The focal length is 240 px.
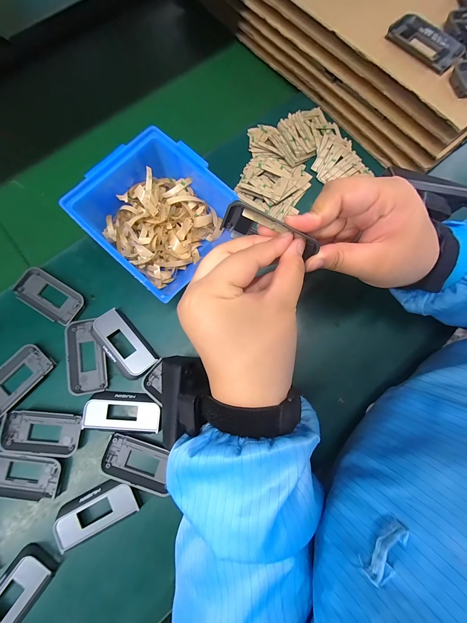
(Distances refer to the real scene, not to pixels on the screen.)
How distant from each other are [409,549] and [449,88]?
15.48 inches

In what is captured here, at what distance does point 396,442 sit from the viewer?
0.585 ft

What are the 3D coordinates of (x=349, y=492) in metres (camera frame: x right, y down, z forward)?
(0.082, 0.128, 0.172)

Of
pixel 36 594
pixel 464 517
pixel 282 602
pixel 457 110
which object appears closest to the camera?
pixel 464 517

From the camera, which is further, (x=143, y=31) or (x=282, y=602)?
(x=143, y=31)

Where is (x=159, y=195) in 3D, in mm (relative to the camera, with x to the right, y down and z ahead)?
(-80, -125, 261)

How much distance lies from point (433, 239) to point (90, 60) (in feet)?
2.313

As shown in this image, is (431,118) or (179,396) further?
(431,118)

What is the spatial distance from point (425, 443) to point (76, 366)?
1.012ft

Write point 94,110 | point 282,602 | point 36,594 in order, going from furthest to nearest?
point 94,110
point 36,594
point 282,602

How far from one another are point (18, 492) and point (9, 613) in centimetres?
9.0

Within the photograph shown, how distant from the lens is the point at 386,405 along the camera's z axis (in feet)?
0.692

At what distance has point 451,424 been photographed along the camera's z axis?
16.9 cm

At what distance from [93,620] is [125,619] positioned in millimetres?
27

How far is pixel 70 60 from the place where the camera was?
1.604ft

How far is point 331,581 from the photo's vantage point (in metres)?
0.139

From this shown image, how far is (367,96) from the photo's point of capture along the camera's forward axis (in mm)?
280

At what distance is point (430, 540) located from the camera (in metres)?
0.131

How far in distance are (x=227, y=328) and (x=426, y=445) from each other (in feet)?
0.522

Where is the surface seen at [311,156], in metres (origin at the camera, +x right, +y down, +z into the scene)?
(0.099, -0.196, 0.306)

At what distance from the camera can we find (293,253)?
0.172 metres

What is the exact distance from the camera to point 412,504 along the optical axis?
0.473 feet

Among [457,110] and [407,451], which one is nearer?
[407,451]
